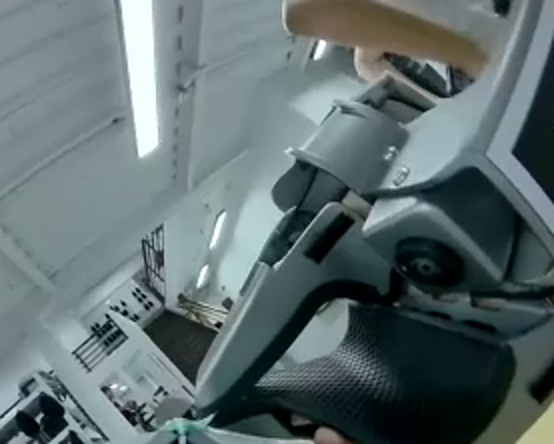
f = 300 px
Measured in 3D, the distance from the spot at [3, 275] to the spot at [253, 57] is 11.1 feet.
The camera is separated from the spot at [53, 267] by 8.2 feet.
In camera coordinates, the spot at [71, 259] has a depth of 8.9 feet.
Between the spot at [131, 227] and the spot at [149, 55], the lens is nearest to the spot at [149, 55].
The camera's distance to the spot at [13, 317] comes out to 7.1 feet.
The actual distance between the spot at [13, 317] and the spot at [131, 227] is close to 5.5 feet.
In this image, the depth of the spot at [253, 57] is roughly 10.8 feet.
